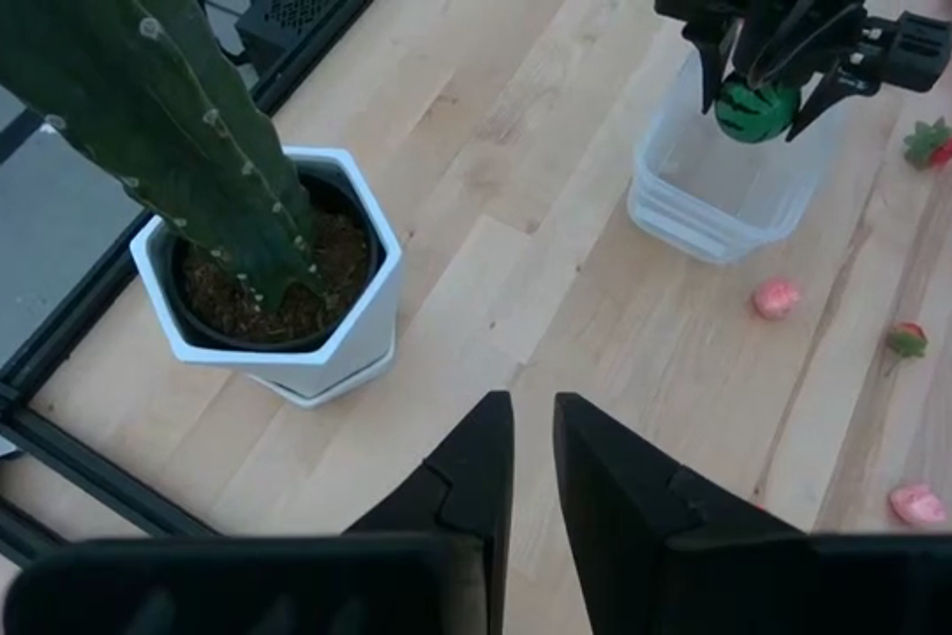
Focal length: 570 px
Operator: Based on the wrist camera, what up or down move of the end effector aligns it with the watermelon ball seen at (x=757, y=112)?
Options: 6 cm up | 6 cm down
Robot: 6 cm up
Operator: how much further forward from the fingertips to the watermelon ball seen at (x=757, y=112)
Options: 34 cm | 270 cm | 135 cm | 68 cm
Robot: 34 cm
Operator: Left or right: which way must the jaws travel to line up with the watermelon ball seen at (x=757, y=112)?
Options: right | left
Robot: right
